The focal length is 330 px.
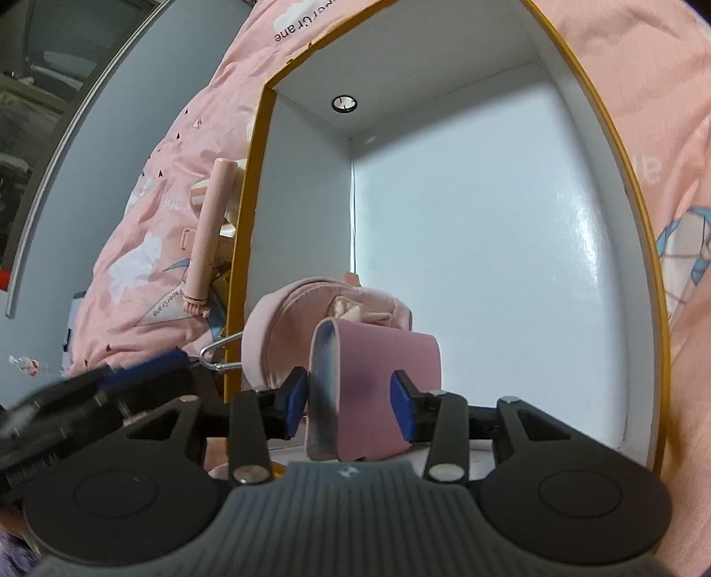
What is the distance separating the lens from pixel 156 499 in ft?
0.140

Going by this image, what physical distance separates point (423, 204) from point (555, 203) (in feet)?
0.358

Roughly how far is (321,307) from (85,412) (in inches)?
5.21

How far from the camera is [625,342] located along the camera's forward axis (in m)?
0.146

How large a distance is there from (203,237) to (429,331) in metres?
0.264

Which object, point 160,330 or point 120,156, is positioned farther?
point 120,156

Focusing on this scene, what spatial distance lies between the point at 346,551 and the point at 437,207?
25.3cm

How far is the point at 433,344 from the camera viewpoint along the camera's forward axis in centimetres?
22.2

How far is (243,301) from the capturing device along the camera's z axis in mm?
217

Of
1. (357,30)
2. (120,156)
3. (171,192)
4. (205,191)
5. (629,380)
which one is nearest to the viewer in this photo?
(629,380)

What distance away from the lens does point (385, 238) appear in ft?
0.936

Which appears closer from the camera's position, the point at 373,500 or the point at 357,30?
the point at 373,500

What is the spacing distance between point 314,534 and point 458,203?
0.246 meters

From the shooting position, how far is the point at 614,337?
152 millimetres

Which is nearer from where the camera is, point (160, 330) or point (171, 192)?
point (160, 330)

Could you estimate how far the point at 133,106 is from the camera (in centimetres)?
118.8

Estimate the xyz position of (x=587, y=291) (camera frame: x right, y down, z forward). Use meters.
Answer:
(0.147, -0.004, 0.169)

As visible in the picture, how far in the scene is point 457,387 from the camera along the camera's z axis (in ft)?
0.715

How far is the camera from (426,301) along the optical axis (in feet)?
0.816

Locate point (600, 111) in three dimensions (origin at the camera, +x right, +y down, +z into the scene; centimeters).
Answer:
(9.1, -6.9, 8.2)

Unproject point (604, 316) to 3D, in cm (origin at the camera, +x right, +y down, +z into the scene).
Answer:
(15.3, 1.1, 15.9)

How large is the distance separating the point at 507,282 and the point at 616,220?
87 mm

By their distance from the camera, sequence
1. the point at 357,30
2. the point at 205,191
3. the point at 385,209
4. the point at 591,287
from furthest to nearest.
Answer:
1. the point at 205,191
2. the point at 385,209
3. the point at 357,30
4. the point at 591,287
